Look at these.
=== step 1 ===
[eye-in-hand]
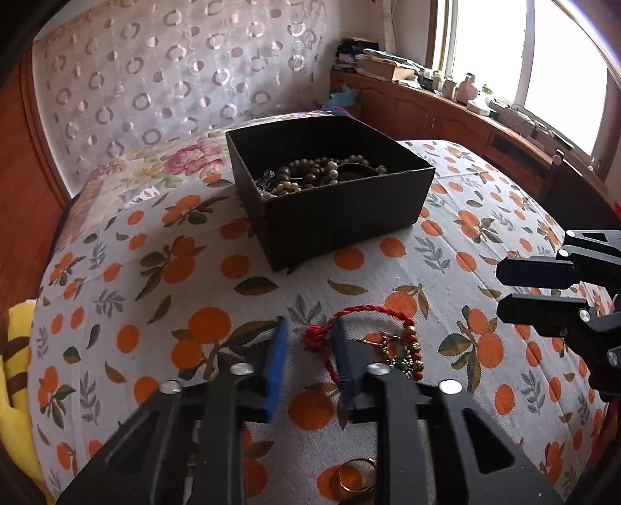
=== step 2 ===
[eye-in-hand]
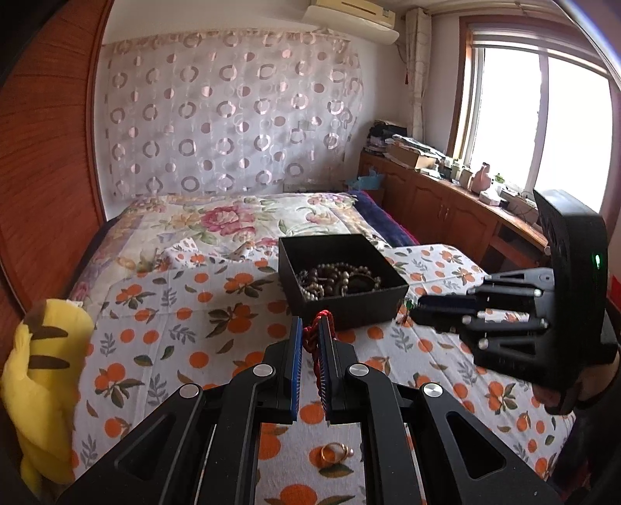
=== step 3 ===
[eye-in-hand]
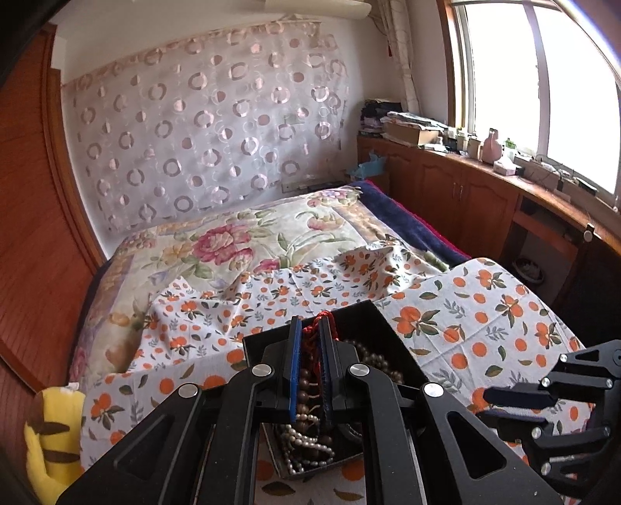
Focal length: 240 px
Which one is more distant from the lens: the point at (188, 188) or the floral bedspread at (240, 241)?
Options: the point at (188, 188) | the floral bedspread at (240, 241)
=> the point at (188, 188)
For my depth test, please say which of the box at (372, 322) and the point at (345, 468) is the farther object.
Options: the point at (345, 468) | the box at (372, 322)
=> the box at (372, 322)
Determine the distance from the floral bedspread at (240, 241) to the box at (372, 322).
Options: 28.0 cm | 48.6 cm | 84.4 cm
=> 84.4 cm
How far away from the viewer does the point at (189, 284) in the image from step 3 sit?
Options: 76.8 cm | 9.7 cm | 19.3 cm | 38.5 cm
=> 76.8 cm
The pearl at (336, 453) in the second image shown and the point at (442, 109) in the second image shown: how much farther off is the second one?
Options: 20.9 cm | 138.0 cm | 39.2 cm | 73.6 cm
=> 138.0 cm
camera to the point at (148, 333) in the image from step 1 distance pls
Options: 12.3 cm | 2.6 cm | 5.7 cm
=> 12.3 cm
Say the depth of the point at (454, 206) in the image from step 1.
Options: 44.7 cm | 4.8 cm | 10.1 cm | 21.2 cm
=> 21.2 cm
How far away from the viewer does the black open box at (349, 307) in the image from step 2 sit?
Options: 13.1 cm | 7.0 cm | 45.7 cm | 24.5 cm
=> 24.5 cm
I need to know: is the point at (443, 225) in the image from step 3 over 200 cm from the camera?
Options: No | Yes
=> No
